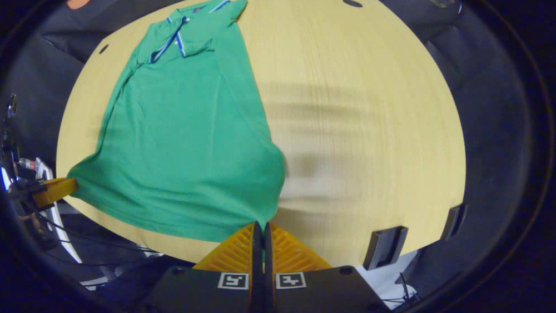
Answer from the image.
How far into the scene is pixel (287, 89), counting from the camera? 22.3 centimetres
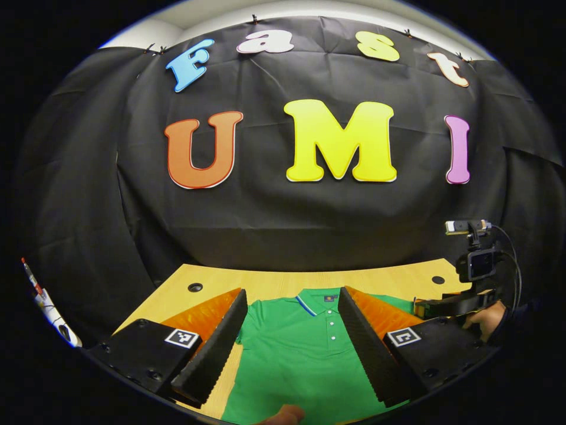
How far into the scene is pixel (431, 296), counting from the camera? 36.2 centimetres
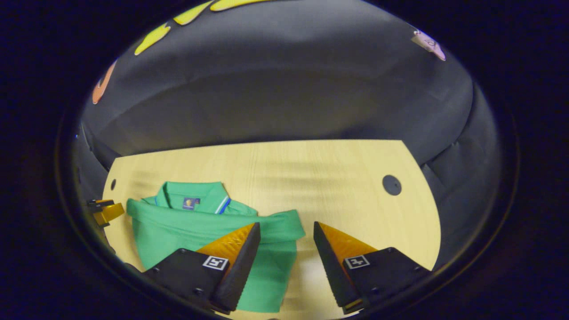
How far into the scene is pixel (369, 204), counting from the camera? 22.0 centimetres
